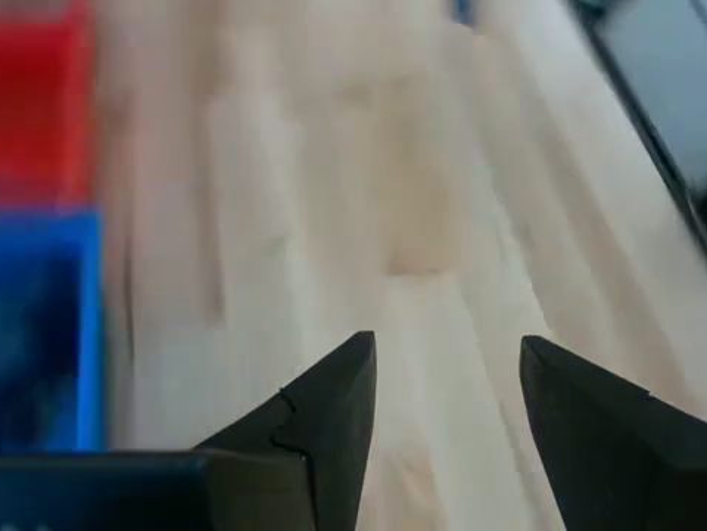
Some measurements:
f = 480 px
Alignment to the red basket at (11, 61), two components please: lateral and vertical.
Answer: 0.219 m to the left and 0.074 m up
how far forward must the claw go to be level with the red basket
Answer: 0.174 m
